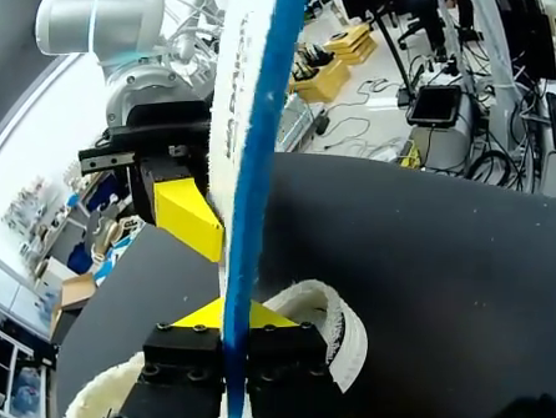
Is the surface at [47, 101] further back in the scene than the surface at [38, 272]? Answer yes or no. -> Yes.
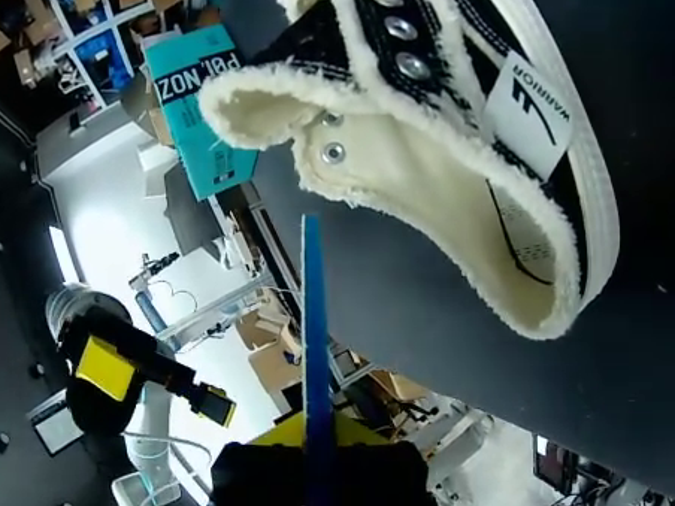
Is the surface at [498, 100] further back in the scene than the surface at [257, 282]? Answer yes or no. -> No.
